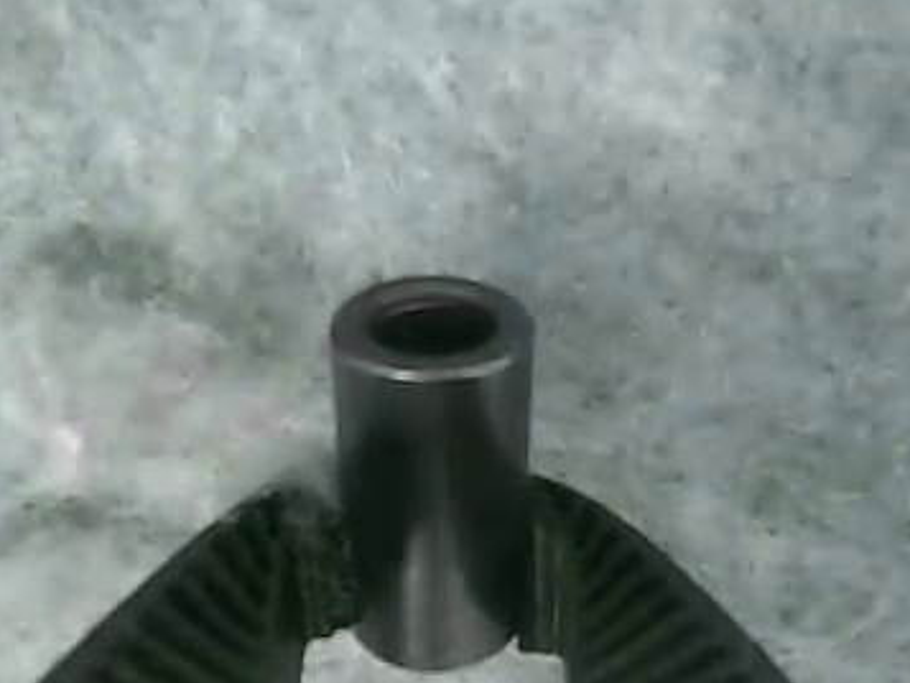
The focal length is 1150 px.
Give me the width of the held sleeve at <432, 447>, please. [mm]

18

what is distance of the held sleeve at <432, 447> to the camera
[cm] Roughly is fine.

10

